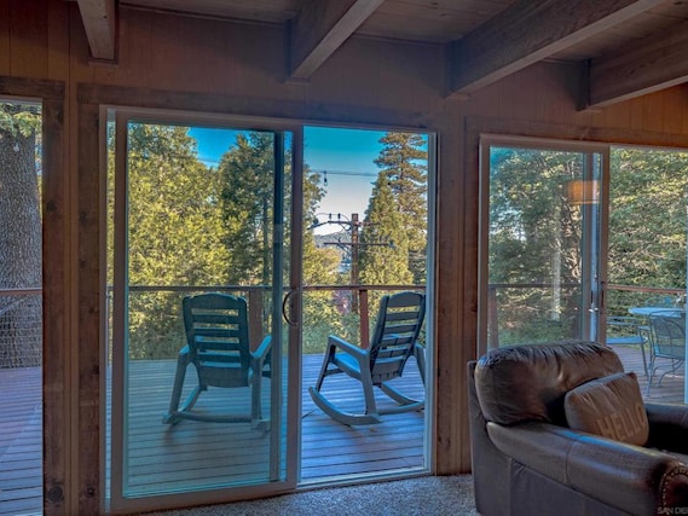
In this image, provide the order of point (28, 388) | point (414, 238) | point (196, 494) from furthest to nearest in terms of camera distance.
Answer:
point (414, 238), point (28, 388), point (196, 494)

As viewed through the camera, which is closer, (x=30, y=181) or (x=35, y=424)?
(x=35, y=424)

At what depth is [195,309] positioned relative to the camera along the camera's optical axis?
251 centimetres

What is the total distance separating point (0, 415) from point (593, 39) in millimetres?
4638

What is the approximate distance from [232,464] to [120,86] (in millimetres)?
1950

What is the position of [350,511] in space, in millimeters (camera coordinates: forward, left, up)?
(2408, -29, -1234)

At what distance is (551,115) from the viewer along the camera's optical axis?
303 centimetres

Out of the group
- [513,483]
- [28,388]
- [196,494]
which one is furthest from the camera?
[28,388]

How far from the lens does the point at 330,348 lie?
410 cm

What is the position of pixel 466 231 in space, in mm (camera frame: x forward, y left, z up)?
(2867, -701, 153)

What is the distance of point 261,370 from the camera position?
2601 mm

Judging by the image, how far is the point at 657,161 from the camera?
267 inches

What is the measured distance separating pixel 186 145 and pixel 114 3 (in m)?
0.67

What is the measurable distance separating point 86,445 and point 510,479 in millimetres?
1915

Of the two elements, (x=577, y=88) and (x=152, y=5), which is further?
(x=577, y=88)

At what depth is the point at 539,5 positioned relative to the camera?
6.97 feet

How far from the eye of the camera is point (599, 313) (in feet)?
10.2

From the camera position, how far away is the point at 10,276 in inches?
193

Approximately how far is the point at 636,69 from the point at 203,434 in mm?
3003

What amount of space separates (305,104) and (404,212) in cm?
363

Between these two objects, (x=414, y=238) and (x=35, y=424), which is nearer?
(x=35, y=424)

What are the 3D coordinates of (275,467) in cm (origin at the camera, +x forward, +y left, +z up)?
(260, 36, -110)

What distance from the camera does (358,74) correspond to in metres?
2.67
